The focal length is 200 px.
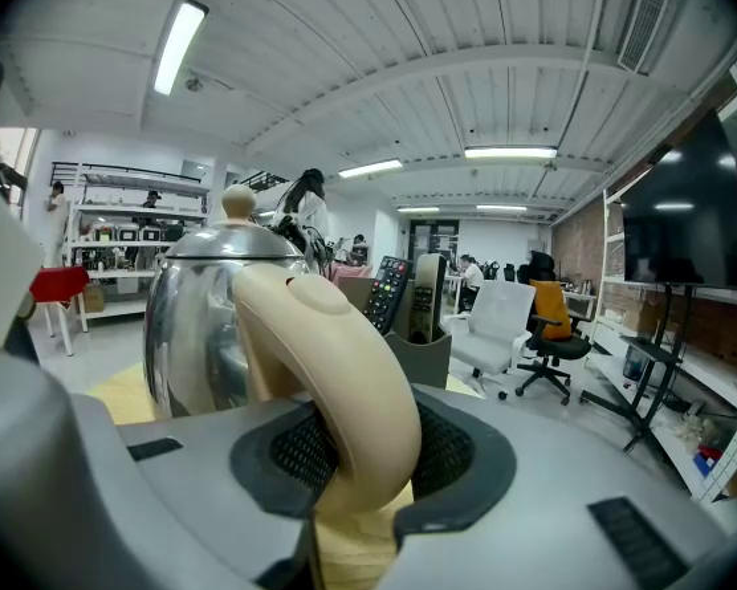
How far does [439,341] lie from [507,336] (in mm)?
1406

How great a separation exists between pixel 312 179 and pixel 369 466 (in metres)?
1.547

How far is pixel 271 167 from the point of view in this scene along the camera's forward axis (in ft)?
11.048

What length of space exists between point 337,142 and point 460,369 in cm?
372.3

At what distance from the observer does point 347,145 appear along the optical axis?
2953 millimetres

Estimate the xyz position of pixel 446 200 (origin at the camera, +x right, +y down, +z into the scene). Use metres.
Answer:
(1.962, -2.383, 4.554)

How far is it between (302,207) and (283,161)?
346.7cm

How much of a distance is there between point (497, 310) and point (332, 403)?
65.82 inches

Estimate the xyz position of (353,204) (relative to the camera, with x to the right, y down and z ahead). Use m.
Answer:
(-0.409, -2.350, 4.919)

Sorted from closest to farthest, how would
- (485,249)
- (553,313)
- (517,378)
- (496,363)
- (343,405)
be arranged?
(343,405) < (496,363) < (553,313) < (517,378) < (485,249)

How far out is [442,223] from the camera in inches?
184.07

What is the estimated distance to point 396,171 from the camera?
139.78 inches

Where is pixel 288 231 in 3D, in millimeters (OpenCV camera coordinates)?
(-477, -374, 1109)

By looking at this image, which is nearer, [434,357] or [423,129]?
[434,357]

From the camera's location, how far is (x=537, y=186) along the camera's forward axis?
3069 mm

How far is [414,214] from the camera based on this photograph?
193.22 inches

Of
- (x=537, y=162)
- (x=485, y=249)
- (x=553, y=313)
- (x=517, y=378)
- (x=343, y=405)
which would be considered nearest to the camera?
(x=343, y=405)

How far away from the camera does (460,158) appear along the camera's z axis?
285.5 centimetres

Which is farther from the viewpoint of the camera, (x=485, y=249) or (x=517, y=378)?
(x=485, y=249)

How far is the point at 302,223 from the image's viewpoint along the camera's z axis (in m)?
1.201

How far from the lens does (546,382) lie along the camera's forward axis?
1341 mm

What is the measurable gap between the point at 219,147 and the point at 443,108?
358.8cm

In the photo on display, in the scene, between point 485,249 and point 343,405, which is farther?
point 485,249
